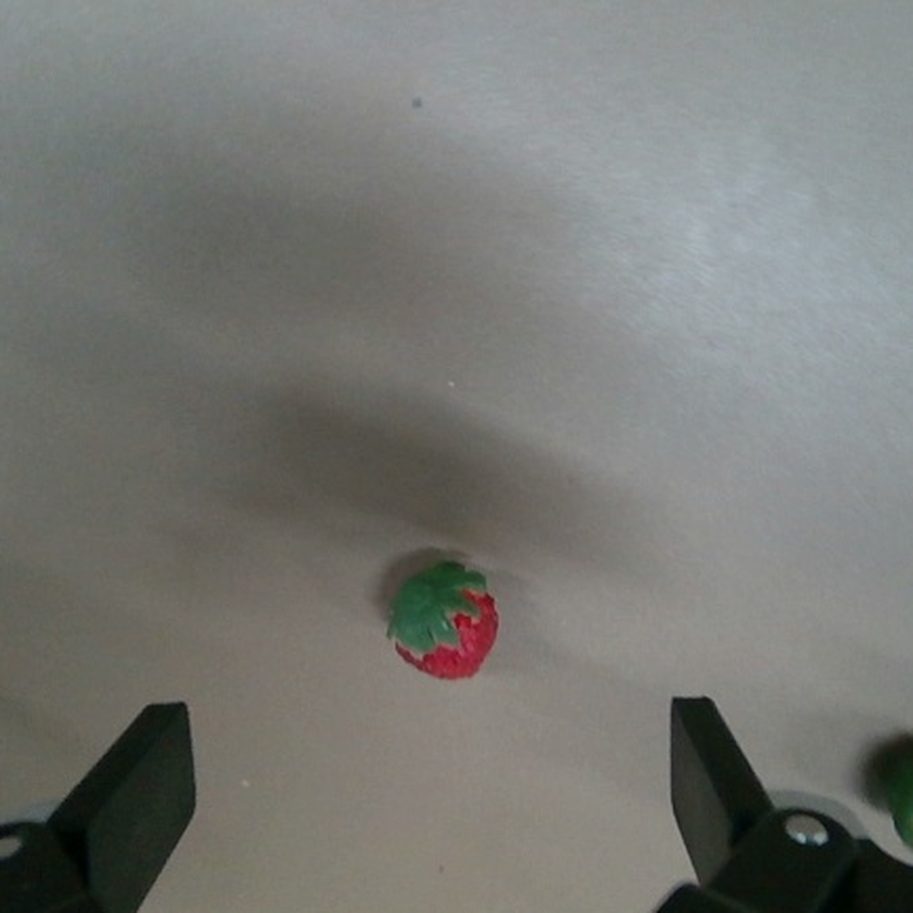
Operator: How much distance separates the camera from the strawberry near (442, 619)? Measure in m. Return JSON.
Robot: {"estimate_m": 0.223}
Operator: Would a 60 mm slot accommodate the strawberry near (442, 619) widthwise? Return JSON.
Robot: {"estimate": true}
